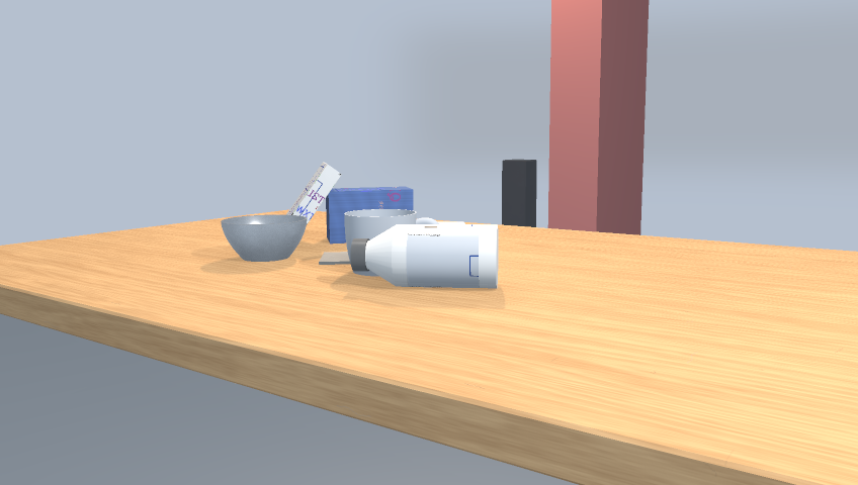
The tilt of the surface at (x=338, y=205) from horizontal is 90°.
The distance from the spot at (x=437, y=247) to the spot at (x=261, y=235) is 23.5 centimetres.
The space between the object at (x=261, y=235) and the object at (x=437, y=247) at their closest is 13.6 centimetres.
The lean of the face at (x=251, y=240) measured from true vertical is 24°.
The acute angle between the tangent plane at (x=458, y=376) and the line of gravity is 90°.
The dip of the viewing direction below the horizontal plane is 9°.
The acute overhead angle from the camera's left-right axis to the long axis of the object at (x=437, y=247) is 7°.
